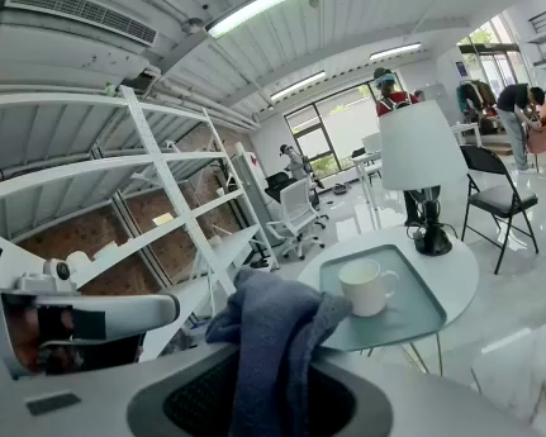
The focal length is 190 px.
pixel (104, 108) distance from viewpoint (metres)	0.8
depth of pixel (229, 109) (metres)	3.5
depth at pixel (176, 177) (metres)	1.8
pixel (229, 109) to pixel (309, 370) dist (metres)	4.1
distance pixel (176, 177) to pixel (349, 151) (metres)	4.3
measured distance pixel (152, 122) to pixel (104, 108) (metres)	0.5
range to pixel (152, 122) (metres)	1.3
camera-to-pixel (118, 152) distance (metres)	1.3
